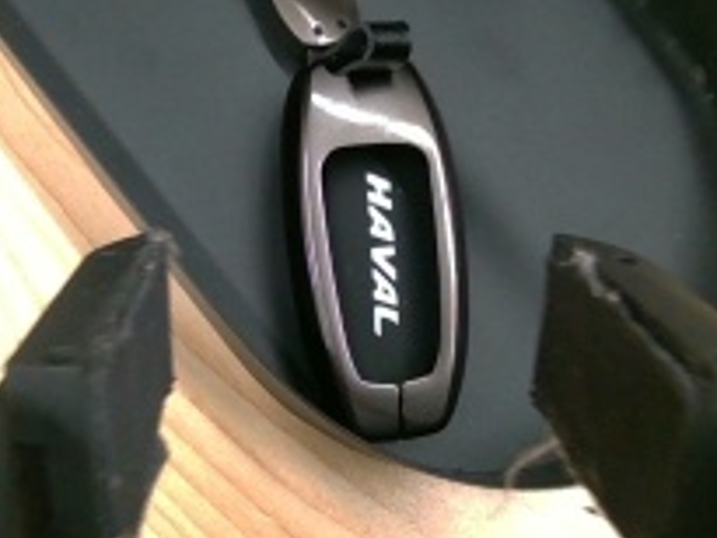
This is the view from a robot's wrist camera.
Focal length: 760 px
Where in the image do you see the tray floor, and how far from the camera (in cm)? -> (78, 5), 18.5 cm
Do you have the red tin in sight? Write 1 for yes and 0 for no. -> 0
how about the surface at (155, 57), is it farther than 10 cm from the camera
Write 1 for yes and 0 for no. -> 1
